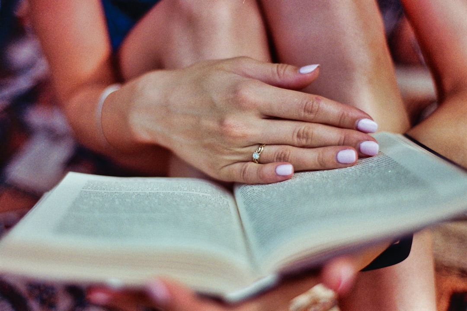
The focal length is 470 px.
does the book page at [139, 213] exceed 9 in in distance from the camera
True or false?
true
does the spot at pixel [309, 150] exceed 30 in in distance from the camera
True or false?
false
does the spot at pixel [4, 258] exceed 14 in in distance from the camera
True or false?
false
